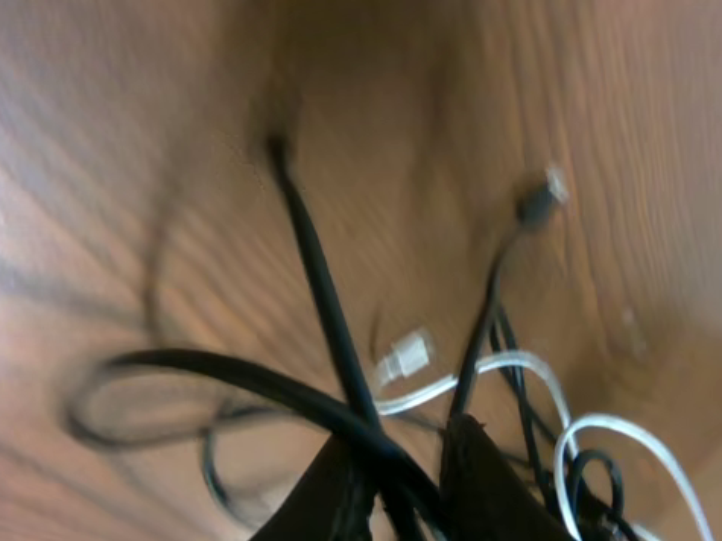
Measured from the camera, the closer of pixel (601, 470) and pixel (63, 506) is pixel (63, 506).
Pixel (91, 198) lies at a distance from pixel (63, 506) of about 5.3 inches.
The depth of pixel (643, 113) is 11.8 inches.
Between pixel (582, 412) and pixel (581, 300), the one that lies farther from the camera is pixel (582, 412).
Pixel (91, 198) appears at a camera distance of 6.9 inches.
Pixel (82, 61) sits 6.2 inches from the camera.
